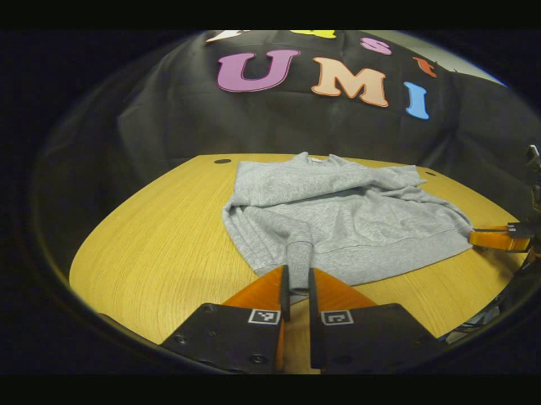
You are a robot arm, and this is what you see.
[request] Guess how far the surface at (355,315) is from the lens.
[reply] Looks like 0.059 m.
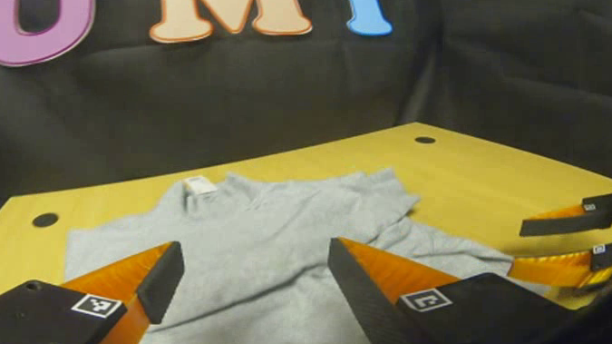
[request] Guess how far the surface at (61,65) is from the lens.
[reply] Looks like 0.334 m.
